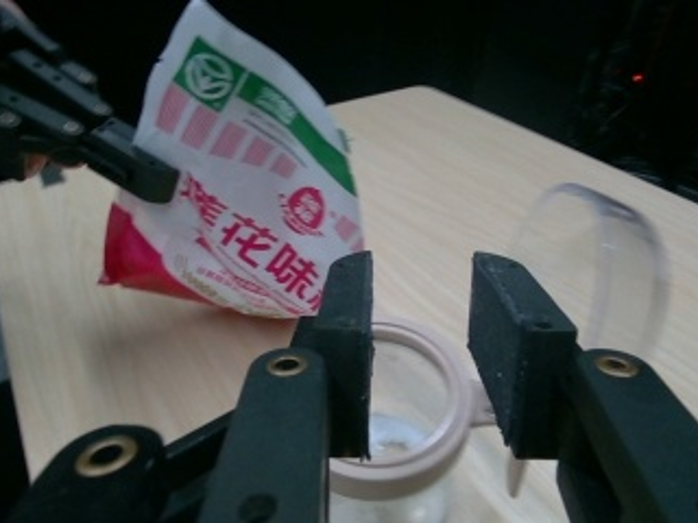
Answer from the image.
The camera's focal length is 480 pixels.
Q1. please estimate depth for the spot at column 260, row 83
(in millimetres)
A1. 202 millimetres.

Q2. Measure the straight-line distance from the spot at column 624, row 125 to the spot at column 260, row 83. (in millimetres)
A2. 2014 millimetres.

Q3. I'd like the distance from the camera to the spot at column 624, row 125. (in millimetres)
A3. 1801 millimetres.

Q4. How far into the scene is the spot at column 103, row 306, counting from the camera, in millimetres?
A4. 362 millimetres.

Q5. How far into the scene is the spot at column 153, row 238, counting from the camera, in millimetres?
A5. 260 millimetres.

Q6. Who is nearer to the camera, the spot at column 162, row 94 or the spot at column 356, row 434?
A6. The spot at column 356, row 434.

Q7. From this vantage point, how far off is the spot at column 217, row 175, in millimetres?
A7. 227 millimetres.

